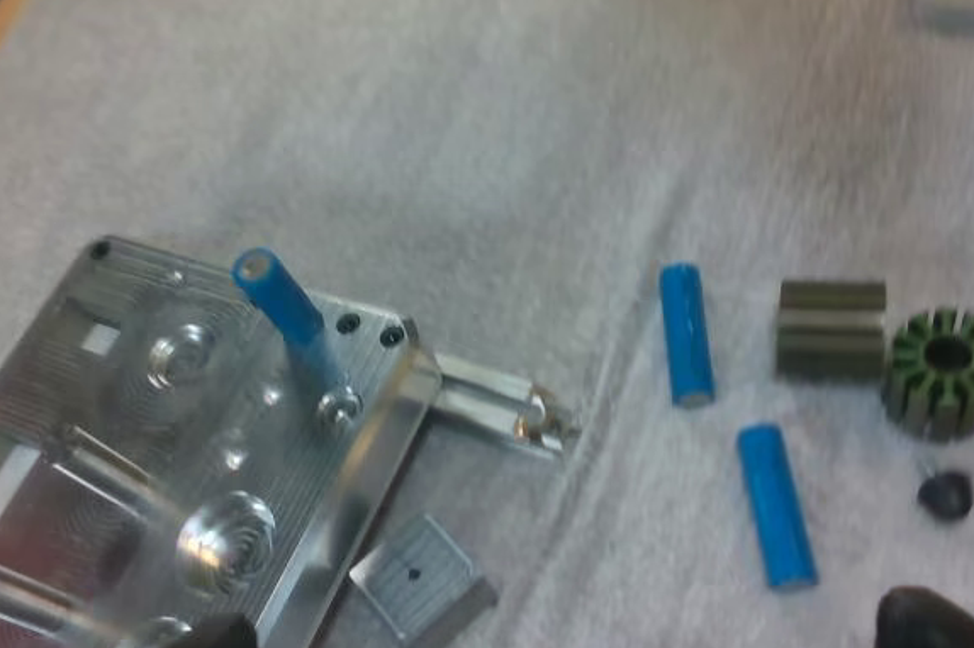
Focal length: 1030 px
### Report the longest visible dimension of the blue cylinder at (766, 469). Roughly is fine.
About 6 centimetres.

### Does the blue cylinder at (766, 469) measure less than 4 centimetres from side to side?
Yep.

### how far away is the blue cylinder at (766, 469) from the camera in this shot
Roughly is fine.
About 40 centimetres.

